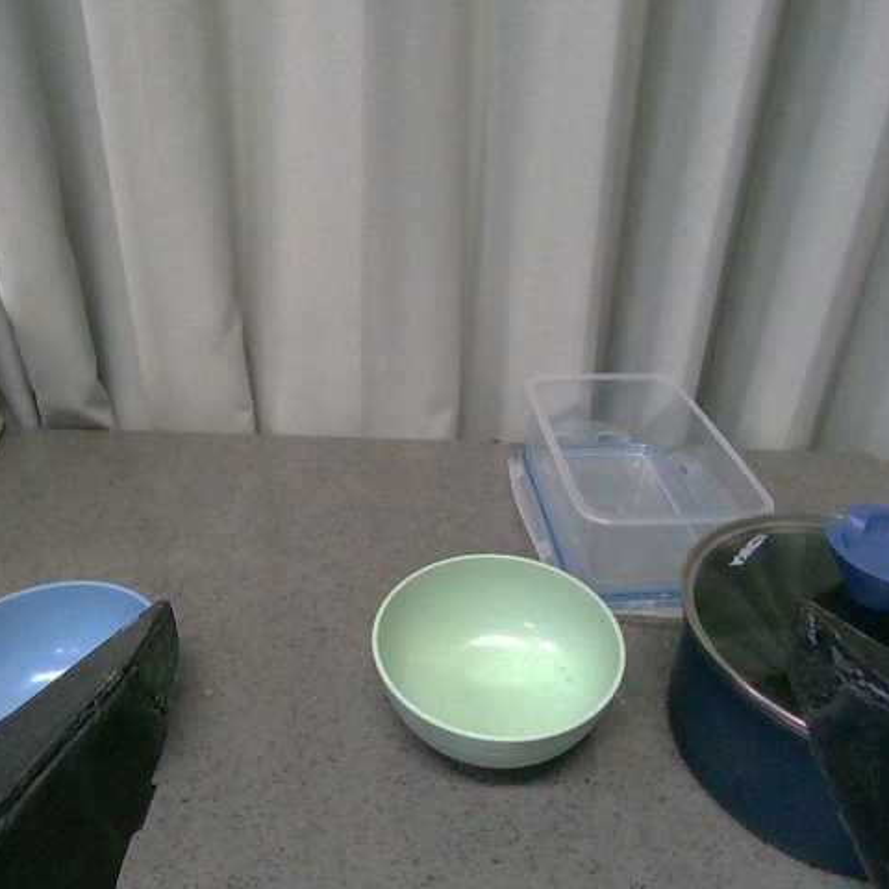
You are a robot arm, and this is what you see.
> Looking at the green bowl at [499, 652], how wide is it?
about 5.0 inches
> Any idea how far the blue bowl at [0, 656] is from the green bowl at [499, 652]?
about 11.4 inches
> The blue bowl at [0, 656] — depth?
about 16.5 inches
